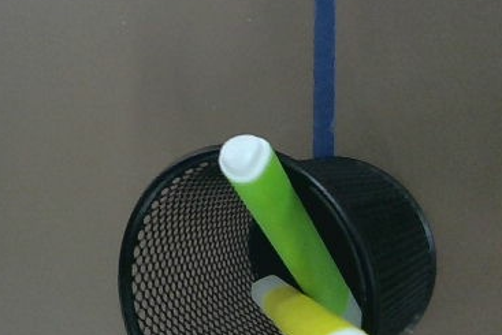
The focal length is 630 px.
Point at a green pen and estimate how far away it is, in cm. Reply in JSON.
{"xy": [251, 166], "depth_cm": 17.6}
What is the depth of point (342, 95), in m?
0.284
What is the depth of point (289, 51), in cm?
30.0
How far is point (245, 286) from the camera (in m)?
0.275
